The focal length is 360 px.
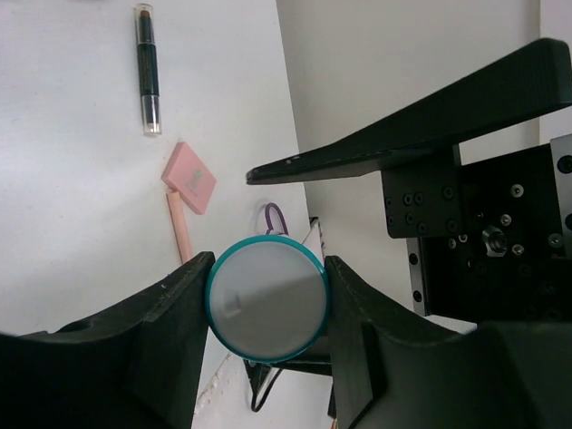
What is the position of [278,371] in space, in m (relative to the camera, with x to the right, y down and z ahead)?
(-0.013, 0.282, 0.630)

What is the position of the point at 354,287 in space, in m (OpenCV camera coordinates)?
(0.020, 0.021, 0.104)

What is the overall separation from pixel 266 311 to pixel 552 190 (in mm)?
115

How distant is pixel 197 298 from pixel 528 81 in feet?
0.416

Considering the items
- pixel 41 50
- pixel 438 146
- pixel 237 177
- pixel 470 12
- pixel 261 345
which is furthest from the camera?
pixel 470 12

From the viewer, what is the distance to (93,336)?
0.063 metres

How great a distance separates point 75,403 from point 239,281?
69 mm

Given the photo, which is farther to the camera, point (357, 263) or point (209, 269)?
point (357, 263)

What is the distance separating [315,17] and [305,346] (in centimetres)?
70.7

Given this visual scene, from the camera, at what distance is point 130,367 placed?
0.214ft

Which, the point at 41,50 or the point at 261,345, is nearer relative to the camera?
the point at 261,345

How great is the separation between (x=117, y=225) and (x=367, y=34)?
1.896 feet

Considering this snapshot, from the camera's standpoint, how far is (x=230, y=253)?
4.75 inches

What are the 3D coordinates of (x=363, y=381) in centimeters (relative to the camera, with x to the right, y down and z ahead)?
(1.5, 3.3, 6.9)

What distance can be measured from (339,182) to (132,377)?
2.543 ft

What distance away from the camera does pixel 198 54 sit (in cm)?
43.1

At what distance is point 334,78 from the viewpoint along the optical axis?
0.720m

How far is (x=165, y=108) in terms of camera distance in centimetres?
37.7

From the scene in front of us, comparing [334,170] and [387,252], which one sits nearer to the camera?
[334,170]

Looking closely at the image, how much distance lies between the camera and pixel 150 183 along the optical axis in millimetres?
359

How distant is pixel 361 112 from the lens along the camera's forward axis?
734 millimetres

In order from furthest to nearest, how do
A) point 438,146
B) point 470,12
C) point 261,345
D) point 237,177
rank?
point 470,12
point 237,177
point 438,146
point 261,345

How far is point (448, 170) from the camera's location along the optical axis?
0.158 m
